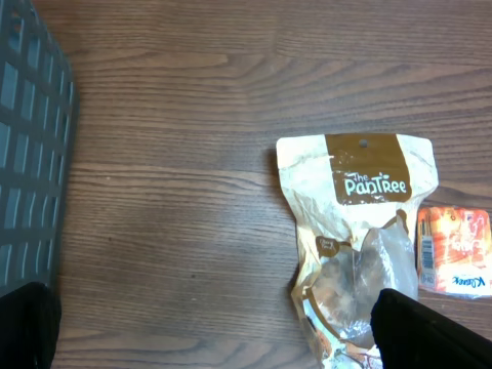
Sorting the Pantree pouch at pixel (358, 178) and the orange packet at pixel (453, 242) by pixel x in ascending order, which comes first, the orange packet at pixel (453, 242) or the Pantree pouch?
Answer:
the Pantree pouch
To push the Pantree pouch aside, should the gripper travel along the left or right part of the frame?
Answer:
right
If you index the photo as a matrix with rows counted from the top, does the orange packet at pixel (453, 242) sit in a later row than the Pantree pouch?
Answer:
yes
